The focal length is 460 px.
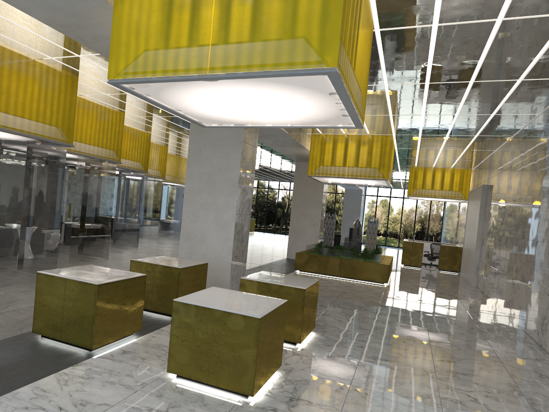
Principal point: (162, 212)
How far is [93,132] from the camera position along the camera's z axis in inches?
654

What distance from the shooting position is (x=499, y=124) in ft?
47.0

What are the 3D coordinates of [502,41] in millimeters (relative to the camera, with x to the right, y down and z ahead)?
(5991, -3028, 8064)

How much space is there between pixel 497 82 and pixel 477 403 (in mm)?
7400

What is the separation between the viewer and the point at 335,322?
11095mm

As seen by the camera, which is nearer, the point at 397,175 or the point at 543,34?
the point at 543,34

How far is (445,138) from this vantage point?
57.9 ft

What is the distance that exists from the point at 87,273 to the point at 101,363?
5.46 ft

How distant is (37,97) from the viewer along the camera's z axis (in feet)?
39.0

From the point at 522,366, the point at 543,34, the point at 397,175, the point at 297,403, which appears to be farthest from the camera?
the point at 397,175

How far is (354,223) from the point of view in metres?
22.6

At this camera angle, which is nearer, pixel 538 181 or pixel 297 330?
pixel 297 330

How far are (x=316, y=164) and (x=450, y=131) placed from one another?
486 centimetres

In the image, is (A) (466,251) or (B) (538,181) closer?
(B) (538,181)

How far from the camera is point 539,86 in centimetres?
1035

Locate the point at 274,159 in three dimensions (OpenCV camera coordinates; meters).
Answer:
(7.31, -3.49, 29.94)

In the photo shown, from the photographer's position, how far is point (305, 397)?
6.37 meters

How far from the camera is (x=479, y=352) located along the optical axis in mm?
9528

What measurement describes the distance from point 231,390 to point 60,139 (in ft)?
29.1

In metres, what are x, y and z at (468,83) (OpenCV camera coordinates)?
(7.07, -3.00, 10.59)

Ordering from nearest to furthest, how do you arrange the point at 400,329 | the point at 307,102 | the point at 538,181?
the point at 307,102 → the point at 400,329 → the point at 538,181

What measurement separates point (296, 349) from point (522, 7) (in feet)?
21.5

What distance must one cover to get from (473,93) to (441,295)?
8674 millimetres
